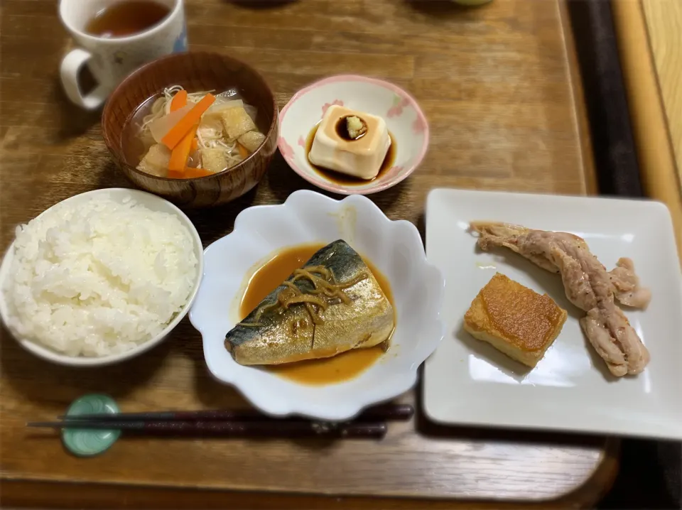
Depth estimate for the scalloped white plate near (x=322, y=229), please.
45.4 centimetres
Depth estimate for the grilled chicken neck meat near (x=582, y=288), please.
43.6 centimetres
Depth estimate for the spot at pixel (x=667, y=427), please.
39.6 centimetres
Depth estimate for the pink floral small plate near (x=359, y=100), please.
52.5 centimetres
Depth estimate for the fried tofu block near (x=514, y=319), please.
41.7 centimetres
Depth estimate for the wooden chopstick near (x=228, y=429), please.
39.3 centimetres
